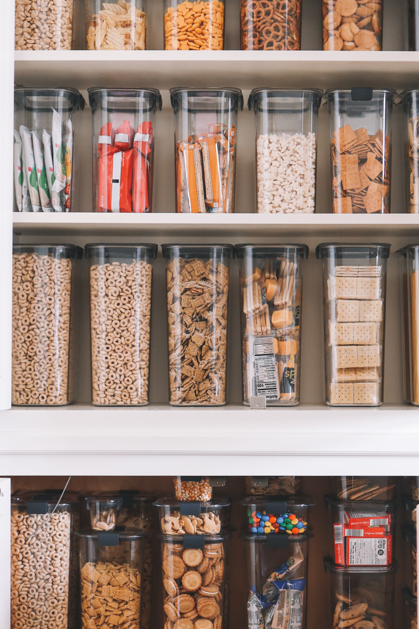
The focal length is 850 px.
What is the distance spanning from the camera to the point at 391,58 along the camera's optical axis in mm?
1688

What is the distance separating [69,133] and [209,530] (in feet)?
2.88

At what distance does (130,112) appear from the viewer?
1824 mm

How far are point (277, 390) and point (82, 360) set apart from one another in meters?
0.54

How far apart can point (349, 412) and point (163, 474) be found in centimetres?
39

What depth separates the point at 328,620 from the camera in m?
1.91

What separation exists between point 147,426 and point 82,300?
0.43 m

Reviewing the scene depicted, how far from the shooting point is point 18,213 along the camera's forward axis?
176 cm

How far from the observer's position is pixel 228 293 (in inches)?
76.3

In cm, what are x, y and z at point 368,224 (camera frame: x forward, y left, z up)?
(171, -32, 18)

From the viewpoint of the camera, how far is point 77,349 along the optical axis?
2020 mm

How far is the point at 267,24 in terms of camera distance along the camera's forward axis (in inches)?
70.6

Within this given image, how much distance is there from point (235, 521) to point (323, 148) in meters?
0.91

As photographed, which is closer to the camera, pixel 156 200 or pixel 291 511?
pixel 291 511

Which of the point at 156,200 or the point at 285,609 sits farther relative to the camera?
the point at 156,200

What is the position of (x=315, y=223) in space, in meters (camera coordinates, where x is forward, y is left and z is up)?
(1.71, -0.21, 0.18)

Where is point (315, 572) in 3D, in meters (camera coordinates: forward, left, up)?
(1.94, -0.25, -0.60)

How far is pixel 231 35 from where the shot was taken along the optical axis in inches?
80.8

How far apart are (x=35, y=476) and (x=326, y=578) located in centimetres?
71

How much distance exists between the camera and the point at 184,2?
1817 mm
